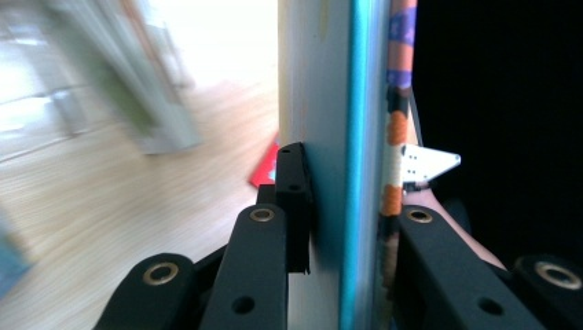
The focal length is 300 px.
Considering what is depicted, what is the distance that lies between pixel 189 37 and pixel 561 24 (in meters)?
0.537

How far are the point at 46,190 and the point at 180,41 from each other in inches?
8.57

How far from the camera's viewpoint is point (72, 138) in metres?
0.300

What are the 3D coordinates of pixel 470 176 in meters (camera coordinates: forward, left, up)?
(0.622, -0.376, -0.025)

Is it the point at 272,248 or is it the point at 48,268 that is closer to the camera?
the point at 272,248

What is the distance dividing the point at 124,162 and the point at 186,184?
0.074 metres

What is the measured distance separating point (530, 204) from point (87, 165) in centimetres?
68.9

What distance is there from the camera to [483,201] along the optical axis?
60.9 centimetres

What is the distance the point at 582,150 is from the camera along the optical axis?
46.0 cm

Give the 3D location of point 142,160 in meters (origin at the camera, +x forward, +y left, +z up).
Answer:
(0.340, 0.170, 0.005)

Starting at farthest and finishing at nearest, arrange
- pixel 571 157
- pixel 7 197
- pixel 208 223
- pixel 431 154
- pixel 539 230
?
1. pixel 539 230
2. pixel 571 157
3. pixel 431 154
4. pixel 208 223
5. pixel 7 197

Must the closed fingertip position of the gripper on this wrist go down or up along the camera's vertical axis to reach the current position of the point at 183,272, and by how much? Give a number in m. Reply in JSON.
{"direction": "down", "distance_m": 0.019}

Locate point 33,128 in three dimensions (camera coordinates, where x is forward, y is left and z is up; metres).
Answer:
(0.282, 0.245, 0.035)

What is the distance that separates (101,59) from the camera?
21.1cm

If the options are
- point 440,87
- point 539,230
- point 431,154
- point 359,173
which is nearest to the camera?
point 359,173

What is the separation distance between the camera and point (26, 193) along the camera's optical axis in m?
0.279

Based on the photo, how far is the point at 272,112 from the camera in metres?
0.449

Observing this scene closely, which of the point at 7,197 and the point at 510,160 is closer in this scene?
the point at 7,197

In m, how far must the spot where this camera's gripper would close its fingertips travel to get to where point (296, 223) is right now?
0.032

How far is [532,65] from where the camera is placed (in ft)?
1.598

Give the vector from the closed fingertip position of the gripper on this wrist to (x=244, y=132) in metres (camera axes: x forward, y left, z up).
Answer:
(0.308, 0.076, 0.047)

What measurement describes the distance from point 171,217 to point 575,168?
61.1 centimetres

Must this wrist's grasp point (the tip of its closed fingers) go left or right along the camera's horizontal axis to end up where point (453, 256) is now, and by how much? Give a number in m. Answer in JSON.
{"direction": "right", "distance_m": 0.023}

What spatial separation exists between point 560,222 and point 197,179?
0.598 meters

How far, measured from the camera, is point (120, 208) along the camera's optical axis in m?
0.327

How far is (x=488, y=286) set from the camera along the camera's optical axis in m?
0.053

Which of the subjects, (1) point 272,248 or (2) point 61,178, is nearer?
(1) point 272,248
